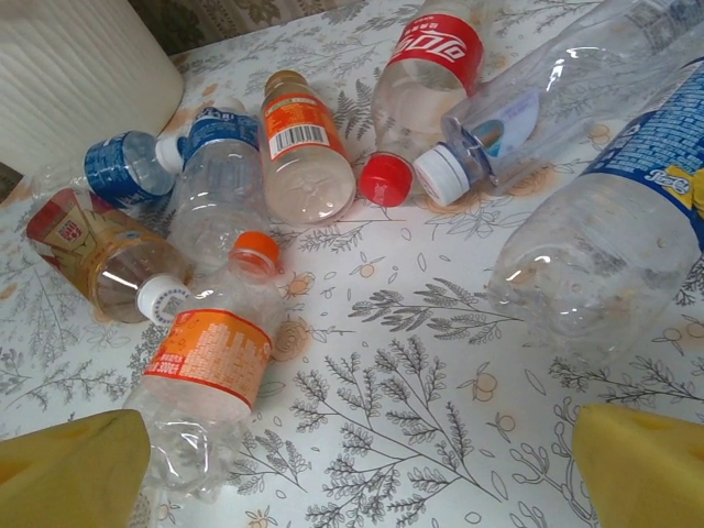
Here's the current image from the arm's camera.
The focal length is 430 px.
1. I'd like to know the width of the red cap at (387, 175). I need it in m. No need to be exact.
0.03 meters.
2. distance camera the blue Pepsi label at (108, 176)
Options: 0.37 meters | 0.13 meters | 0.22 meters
0.37 meters
